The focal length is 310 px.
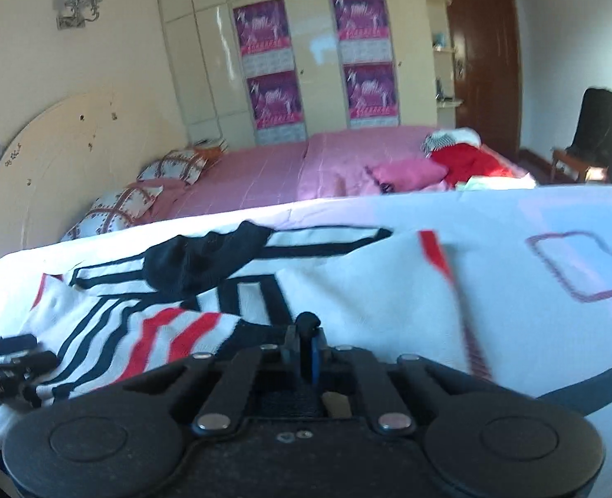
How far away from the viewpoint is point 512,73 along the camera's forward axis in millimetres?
2344

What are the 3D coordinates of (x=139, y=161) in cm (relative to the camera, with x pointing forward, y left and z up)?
(167.9, 103.3, 55.7)

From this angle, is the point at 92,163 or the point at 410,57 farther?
the point at 410,57

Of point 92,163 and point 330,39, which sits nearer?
point 92,163

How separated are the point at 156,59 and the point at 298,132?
52.47 inches

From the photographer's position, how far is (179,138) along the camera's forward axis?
7.364 feet

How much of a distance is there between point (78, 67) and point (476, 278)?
1.940m

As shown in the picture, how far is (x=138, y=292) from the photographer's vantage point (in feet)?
0.912

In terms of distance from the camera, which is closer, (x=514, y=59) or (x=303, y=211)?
(x=303, y=211)

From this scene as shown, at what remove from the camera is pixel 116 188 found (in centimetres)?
145.2

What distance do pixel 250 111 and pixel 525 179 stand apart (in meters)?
2.071

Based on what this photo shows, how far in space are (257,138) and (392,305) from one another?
2.476m

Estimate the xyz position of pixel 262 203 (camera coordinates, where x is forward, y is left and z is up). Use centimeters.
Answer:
(116.7, 16.5, 17.4)

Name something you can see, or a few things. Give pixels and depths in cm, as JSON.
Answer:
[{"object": "sweater", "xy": [375, 294], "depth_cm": 21.9}]

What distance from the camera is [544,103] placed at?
219.3 centimetres

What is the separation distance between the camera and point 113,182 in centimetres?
142.1

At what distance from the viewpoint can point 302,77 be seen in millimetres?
2166

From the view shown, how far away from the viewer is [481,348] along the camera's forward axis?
0.553 ft
